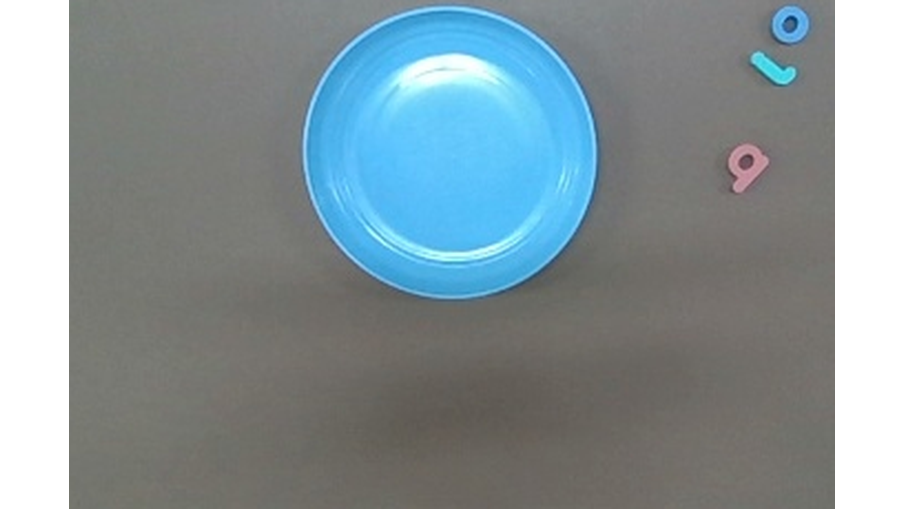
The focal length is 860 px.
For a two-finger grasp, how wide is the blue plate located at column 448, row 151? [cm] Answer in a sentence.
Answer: The true width of the blue plate located at column 448, row 151 is 19.8 cm.
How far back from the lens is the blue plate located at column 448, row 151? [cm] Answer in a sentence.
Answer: The blue plate located at column 448, row 151 has a depth from the camera of 59.8 cm.
